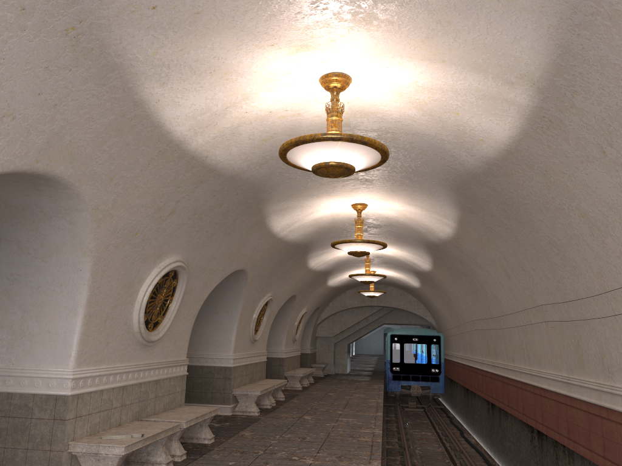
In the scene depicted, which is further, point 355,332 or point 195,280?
point 355,332

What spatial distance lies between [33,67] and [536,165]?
4348 millimetres

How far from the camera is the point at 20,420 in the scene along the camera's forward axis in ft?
18.1

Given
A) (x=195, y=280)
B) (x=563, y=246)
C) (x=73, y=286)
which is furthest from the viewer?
(x=195, y=280)

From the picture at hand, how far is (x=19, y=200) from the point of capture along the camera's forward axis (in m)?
4.95

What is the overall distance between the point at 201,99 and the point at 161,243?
239cm

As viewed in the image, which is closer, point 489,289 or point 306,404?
point 489,289

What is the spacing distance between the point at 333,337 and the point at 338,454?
17.6 meters

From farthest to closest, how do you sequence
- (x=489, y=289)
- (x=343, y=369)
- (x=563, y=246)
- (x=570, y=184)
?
1. (x=343, y=369)
2. (x=489, y=289)
3. (x=563, y=246)
4. (x=570, y=184)

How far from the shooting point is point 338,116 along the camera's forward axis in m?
4.92

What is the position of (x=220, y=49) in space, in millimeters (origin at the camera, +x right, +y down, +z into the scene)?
(-725, -1467, 4301)

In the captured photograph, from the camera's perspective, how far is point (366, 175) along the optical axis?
313 inches

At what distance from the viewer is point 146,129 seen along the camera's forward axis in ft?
15.8

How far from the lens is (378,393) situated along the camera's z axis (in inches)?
653

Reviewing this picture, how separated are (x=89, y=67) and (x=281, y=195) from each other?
463 cm

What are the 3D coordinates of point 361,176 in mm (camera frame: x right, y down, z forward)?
(760, -842, 8069)

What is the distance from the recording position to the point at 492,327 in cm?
1154

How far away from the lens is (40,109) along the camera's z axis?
3799 mm

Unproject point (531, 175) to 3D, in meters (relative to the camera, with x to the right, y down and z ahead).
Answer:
(2.23, -0.58, 5.43)

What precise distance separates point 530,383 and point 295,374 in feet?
30.8

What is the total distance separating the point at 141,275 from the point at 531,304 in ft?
18.7

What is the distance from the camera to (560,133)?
4.42 m
